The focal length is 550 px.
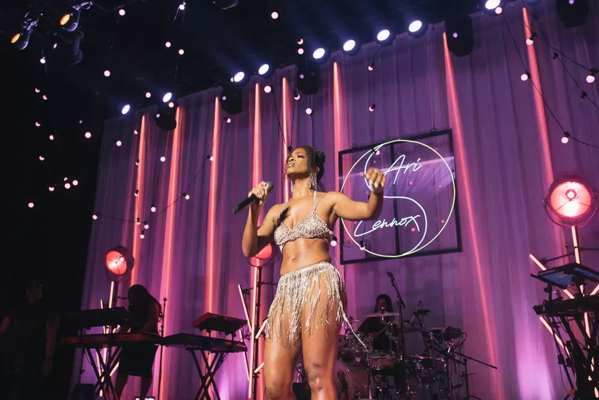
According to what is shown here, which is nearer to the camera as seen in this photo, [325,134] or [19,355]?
[19,355]

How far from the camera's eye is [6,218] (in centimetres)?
713

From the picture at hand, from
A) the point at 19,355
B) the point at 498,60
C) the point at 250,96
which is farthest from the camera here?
the point at 250,96

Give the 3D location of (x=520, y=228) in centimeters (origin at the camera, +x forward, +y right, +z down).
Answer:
(564, 226, 29)

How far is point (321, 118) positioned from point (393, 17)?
4.93 ft

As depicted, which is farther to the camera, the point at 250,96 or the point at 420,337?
the point at 250,96

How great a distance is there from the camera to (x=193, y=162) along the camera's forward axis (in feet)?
25.6

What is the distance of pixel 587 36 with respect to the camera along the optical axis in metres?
5.86

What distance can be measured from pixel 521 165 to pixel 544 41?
4.72 feet

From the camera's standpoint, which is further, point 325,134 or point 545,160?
point 325,134

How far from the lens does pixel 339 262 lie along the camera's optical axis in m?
6.31

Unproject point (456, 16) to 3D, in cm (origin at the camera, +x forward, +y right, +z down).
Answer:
(622, 177, -207)

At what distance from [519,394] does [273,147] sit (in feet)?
13.3

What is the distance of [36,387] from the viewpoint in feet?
21.2

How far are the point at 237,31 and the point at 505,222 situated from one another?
410 cm

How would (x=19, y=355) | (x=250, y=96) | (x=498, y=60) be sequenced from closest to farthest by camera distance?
1. (x=19, y=355)
2. (x=498, y=60)
3. (x=250, y=96)

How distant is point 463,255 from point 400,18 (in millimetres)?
2968

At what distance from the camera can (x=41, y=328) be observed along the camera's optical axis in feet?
17.5

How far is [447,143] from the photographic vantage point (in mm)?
6180

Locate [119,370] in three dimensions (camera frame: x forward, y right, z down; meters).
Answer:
(5.38, -1.76, 1.66)

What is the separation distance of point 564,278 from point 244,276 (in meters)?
3.98

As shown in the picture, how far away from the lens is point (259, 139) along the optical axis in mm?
7402

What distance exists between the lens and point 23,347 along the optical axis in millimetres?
5277
